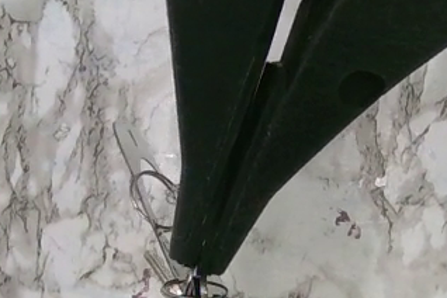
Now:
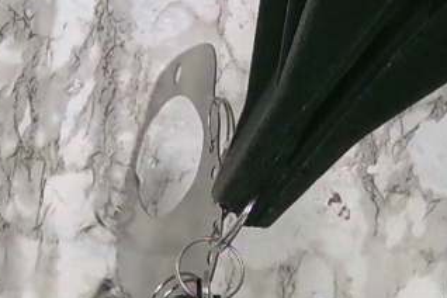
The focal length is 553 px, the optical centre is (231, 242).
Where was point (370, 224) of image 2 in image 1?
[383, 240]
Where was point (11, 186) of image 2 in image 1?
[9, 239]
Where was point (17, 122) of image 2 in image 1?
[9, 174]
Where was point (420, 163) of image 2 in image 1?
[434, 169]
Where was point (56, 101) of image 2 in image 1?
[46, 148]
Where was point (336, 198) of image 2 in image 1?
[344, 217]
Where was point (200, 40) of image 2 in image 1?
hidden
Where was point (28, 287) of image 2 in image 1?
out of view
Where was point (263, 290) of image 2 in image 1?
out of view
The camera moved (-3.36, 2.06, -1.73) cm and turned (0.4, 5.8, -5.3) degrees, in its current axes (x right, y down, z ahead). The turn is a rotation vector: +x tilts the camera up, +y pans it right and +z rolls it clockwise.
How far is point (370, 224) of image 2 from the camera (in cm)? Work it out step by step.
Match in image 1: (383, 240)
Lens distortion: small
With the camera's turn undone = (383, 240) rotated by (-0.4, -5.8, 5.3) degrees = (324, 255)
Disparity in x = 324 - 370 = -46 px
Pixels from centre = 324 - 231 = 93 px
Depth = (focal length * move right - pixels from centre * move ahead) / disparity = (553 * (-3.36) - 93 * (-1.73)) / (-46) = (-1858.08 - (-160.89)) / (-46) = -1697.19 / (-46) = 36.9 cm
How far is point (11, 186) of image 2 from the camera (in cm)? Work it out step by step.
Match in image 1: (9, 239)
Lens distortion: small
With the camera's turn undone = (9, 239) rotated by (-0.4, -5.8, 5.3) degrees = (-58, 219)
Disparity in x = -58 - 11 = -69 px
Pixels from centre = -58 - 231 = -289 px
Depth = (focal length * move right - pixels from centre * move ahead) / disparity = (553 * (-3.36) - (-289) * (-1.73)) / (-69) = (-1858.08 - 499.97) / (-69) = -2358.05 / (-69) = 34.2 cm
